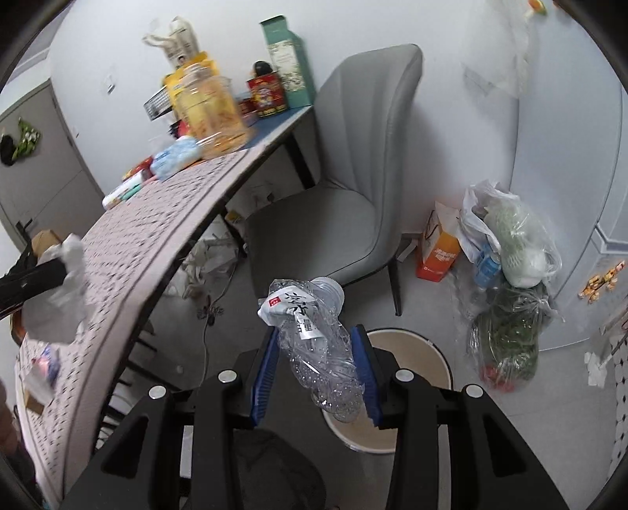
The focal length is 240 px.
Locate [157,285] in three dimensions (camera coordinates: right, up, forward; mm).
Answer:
(-159, -16, 207)

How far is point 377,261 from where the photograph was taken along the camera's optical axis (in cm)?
57.4

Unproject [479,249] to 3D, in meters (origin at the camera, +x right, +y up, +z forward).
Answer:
(0.548, 0.067, 0.662)

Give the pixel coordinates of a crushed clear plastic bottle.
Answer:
[317, 337]

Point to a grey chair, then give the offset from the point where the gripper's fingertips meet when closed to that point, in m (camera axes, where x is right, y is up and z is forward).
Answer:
(345,196), offset (0.100, 0.273, 0.625)

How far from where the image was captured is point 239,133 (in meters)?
0.433

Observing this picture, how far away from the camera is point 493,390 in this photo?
0.579 meters

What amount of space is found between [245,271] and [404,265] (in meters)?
0.839

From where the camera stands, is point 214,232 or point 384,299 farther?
point 214,232

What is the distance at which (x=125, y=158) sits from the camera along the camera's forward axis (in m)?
1.056

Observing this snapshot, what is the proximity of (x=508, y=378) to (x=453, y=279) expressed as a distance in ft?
1.631

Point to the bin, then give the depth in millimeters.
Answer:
(416, 353), 433 millimeters

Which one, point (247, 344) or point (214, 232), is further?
point (214, 232)

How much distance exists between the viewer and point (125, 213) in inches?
17.18

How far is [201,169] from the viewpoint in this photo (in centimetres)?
41.9

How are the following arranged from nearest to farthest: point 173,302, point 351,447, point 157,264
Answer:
1. point 157,264
2. point 351,447
3. point 173,302

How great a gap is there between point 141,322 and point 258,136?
18.50 inches

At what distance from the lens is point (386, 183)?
1.415 feet

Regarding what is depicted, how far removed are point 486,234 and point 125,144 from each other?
5.946ft

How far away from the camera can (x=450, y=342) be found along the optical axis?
0.765 meters
